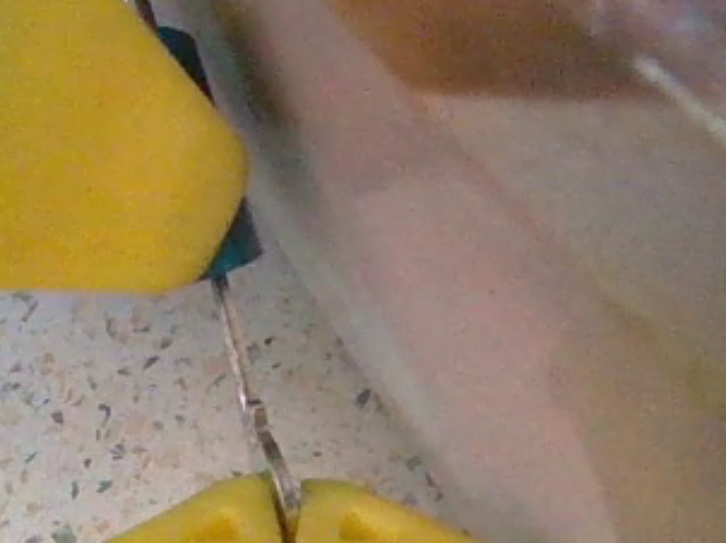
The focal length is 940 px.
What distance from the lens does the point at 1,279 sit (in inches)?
2.88

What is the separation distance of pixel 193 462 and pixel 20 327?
46 millimetres

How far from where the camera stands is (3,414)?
0.163 meters

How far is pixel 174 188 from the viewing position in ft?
0.270

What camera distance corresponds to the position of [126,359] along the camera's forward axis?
0.163m

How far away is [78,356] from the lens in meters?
0.166

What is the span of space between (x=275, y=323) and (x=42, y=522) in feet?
0.163

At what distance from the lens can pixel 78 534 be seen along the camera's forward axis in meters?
0.150

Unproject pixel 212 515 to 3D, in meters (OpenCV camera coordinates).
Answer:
(-0.013, 0.021, 0.085)

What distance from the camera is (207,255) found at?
0.090m

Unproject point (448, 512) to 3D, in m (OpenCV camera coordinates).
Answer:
(0.012, 0.034, 0.139)

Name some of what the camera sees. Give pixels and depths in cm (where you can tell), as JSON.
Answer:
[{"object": "key", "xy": [251, 404]}, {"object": "padlock", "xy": [234, 243], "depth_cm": 9.2}]

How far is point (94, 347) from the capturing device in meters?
0.166
